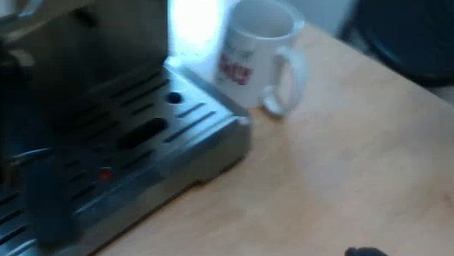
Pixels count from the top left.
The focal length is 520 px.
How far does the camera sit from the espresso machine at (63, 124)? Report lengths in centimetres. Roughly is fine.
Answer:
Roughly 47 cm.
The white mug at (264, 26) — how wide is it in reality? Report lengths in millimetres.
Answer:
Roughly 89 mm.
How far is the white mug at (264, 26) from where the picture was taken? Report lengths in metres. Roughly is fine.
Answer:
Roughly 0.60 m.
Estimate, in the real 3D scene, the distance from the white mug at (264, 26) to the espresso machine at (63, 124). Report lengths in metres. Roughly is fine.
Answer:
Roughly 0.27 m.
